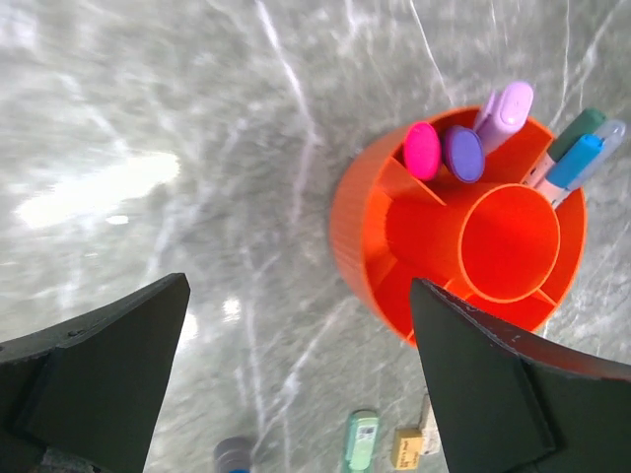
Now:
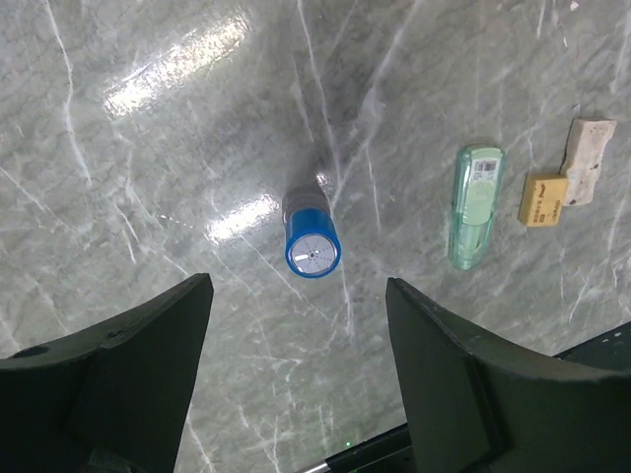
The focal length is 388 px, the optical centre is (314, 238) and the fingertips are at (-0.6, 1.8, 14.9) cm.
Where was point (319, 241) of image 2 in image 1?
out of view
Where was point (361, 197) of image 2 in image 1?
[276, 445]
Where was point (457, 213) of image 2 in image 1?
[347, 459]
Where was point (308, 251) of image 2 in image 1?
out of view
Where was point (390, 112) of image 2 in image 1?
[304, 388]
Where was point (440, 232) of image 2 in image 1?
[334, 470]
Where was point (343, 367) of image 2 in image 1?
out of view
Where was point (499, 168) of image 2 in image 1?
[376, 429]
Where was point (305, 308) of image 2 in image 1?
out of view
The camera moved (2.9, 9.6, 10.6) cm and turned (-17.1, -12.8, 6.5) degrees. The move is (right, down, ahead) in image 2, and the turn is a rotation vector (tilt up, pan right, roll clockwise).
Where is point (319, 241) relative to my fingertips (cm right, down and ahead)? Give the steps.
In image 1: out of view, so can't triangulate
Estimated depth ≈ 18.5 cm
Right of the camera = (x - centre x) · depth / focal length = (319 - 314) · 18.5 / 388 = 0.2 cm
Down from the camera = (y - centre y) · depth / focal length = (241 - 238) · 18.5 / 388 = 0.1 cm
Offset = (right, down, depth) - fingertips = (0.2, 0.1, 18.5) - (-0.6, 1.8, 14.9) = (0.8, -1.7, 3.6) cm
Would the fingertips close on that exact spot? no
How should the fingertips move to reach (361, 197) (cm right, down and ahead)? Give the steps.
In image 1: (276, 445)
Lens distortion: small
Without the rotation = (276, 445) rotated by (17.1, 12.8, -6.5) degrees = (378, 312)
Shift in y = 312 - 197 = 115 px
Pixels from centre = 312 - 238 = 74 px
Depth = (focal length · move down - pixels from centre · move ahead) / shift = (388 · 9.6 - 74 · 10.6) / 115 = (3724.8 - 784.4) / 115 = 2940.4 / 115 = 25.6 cm
Right of the camera = (x - centre x) · depth / focal length = (361 - 314) · 25.6 / 388 = 3.1 cm
Down from the camera = (y - centre y) · depth / focal length = (197 - 238) · 25.6 / 388 = -2.7 cm
Offset = (right, down, depth) - fingertips = (3.1, -2.7, 25.6) - (-0.6, 1.8, 14.9) = (3.7, -4.5, 10.7) cm
Would the fingertips close on that exact spot? no
